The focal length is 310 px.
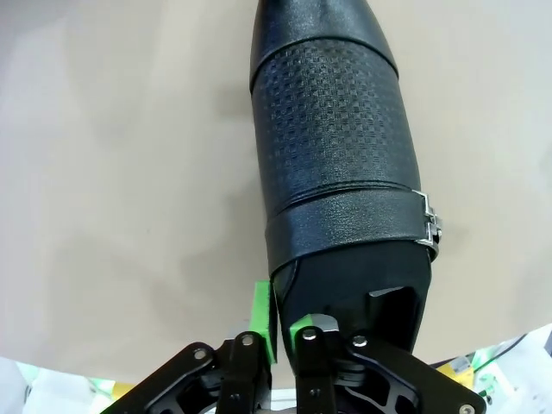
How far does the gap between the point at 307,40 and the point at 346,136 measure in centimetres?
5.2

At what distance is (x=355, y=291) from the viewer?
11.6 centimetres

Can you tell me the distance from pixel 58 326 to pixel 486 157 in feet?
1.266

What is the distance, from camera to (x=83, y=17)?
0.152 meters

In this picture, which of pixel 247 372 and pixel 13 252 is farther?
pixel 13 252

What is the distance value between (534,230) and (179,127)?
0.315 m

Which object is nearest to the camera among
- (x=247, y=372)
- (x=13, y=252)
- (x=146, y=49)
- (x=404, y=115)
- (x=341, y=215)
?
(x=247, y=372)

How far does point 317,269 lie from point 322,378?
0.044m

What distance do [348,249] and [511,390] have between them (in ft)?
1.760

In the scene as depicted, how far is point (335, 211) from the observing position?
0.117 m

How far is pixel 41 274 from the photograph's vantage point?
0.203 metres

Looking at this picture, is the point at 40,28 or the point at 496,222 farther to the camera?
the point at 496,222

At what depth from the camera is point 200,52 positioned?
0.554ft

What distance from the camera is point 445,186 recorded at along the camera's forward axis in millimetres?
206

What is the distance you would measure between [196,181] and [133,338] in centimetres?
14.4

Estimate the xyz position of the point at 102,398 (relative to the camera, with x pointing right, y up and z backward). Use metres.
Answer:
(-0.287, -0.305, -0.389)

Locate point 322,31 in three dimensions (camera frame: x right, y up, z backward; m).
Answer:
(0.021, 0.086, -0.131)

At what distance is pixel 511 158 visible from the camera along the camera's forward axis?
8.00 inches

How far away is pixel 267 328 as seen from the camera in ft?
0.368

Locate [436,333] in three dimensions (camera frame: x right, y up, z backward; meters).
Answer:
(0.146, -0.111, -0.246)

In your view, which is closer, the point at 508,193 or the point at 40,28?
the point at 40,28

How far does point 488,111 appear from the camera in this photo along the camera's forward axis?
0.191 metres

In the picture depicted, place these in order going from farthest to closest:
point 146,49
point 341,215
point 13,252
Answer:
point 13,252 > point 146,49 > point 341,215
